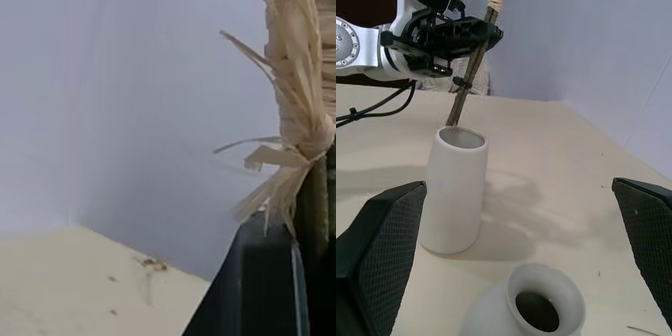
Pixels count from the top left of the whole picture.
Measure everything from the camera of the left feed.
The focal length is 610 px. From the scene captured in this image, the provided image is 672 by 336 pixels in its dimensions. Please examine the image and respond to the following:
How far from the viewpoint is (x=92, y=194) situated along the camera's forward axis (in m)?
0.91

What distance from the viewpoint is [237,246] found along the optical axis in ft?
0.25

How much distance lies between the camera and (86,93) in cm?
84.0

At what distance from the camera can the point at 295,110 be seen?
0.08m

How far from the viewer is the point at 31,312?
569mm

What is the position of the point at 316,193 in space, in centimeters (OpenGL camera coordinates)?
(2.0, -0.3, -8.0)

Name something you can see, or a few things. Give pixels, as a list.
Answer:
- raffia tie (310, 64)

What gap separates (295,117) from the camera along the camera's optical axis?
0.08 metres

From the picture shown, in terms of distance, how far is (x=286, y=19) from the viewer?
79mm

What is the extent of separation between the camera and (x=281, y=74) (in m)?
0.08
